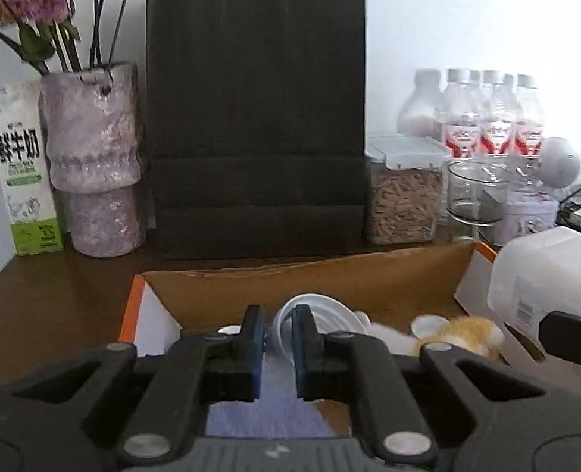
Query: The black paper bag near 259,118 is how far from the camera? Report lengths in mm.
Result: ~495 mm.
Query: Which one's nearer, the open cardboard box near 313,278 or the milk carton near 24,171?
Result: The open cardboard box.
Query: What's the camera depth reading for the grain-filled container near 402,189? Report lengths in mm.
Result: ~543 mm.
Query: I'm trying to figure out if pixel 175,185 or pixel 167,362 is closer to the camera. Which?
Result: Pixel 167,362.
Query: Give me the depth of pixel 446,163. Report lengths in mm.
Result: ~538 mm.
Query: For this image, determine the depth of pixel 140,69. Report lengths in mm.
Result: ~533 mm.
Query: Report the depth value at pixel 398,0. Report lengths in mm.
Result: ~543 mm.
